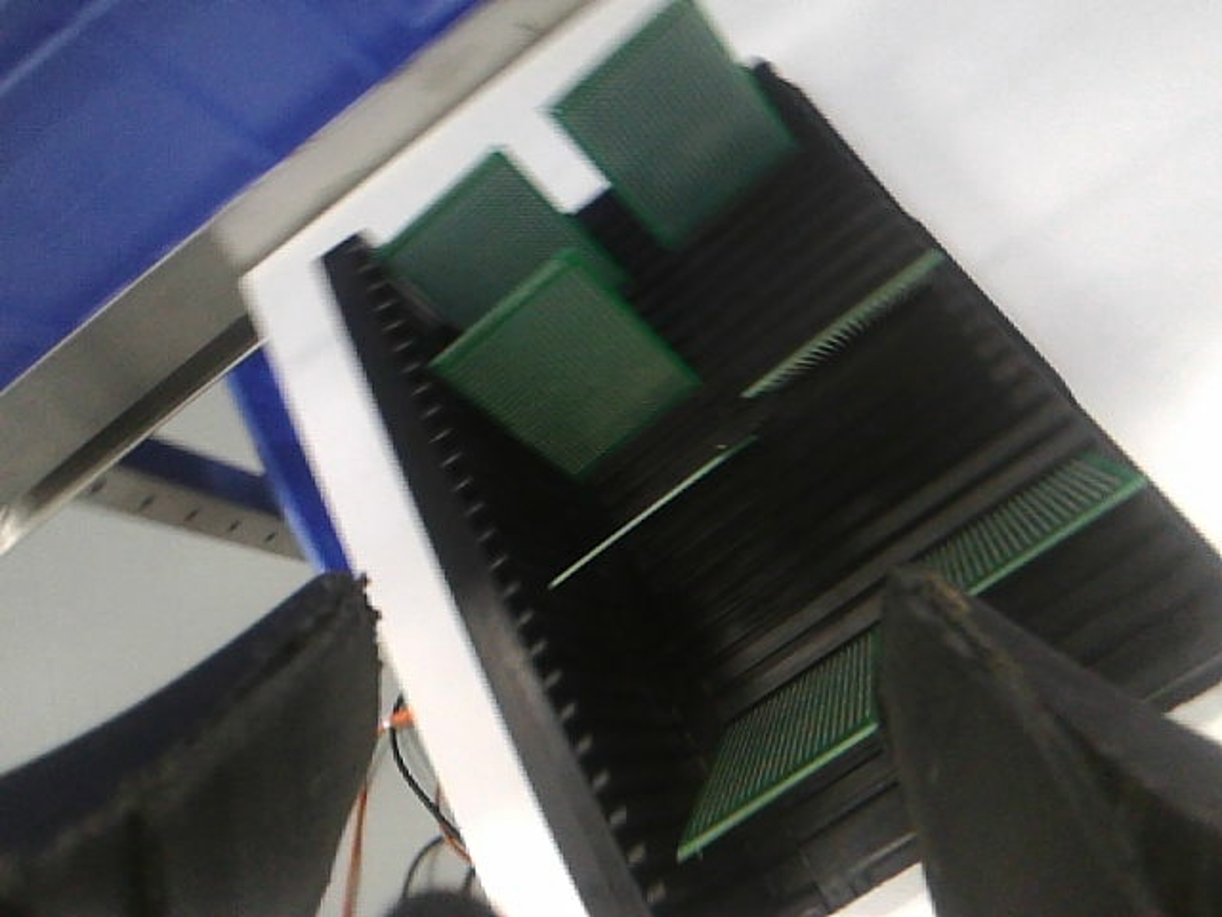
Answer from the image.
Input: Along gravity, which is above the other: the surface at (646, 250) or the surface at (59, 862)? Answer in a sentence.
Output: It's the surface at (59, 862).
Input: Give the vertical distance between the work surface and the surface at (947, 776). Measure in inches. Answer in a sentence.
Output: Its height is 9 inches.
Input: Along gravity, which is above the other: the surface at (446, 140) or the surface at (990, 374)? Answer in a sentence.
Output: It's the surface at (990, 374).
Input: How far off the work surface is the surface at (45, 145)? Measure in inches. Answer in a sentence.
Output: Its height is 5 inches.
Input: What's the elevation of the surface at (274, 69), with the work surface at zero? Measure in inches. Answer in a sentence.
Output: Its height is 3 inches.
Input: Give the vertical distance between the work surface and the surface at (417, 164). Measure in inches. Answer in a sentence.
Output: It's 0 inches up.
